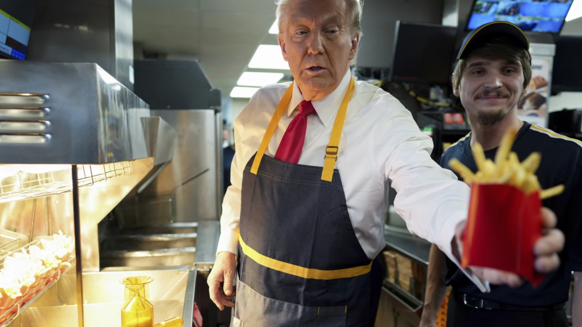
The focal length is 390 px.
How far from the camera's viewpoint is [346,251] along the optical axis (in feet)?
3.79

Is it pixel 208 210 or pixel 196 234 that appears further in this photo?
pixel 208 210

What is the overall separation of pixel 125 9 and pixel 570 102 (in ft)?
22.2

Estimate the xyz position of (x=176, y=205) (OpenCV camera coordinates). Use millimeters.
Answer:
(-933, 342, 3245)

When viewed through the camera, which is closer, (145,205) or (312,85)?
(312,85)

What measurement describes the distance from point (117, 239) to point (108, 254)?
383 millimetres

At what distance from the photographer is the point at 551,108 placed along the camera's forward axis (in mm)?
6420

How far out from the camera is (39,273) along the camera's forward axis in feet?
4.12

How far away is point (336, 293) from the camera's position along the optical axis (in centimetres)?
116

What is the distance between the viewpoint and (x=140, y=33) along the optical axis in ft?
15.9

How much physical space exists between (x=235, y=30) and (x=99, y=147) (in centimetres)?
445

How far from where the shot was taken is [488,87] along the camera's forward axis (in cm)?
132

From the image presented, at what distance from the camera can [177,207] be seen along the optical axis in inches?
128

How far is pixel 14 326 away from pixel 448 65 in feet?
10.2

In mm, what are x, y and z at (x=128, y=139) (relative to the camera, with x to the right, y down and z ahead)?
(-462, -70, 1129)

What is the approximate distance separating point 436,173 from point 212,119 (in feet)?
8.49

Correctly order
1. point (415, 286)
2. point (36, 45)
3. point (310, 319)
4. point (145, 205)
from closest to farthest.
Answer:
1. point (310, 319)
2. point (36, 45)
3. point (415, 286)
4. point (145, 205)

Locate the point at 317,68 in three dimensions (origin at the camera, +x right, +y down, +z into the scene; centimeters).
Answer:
(8, -30, 121)

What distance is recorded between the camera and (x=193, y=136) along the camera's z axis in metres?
3.23

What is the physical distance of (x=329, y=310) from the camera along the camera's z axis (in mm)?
1150

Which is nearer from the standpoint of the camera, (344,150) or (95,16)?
(344,150)

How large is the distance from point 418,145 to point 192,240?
2121 mm

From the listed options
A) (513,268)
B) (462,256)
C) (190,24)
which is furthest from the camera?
(190,24)
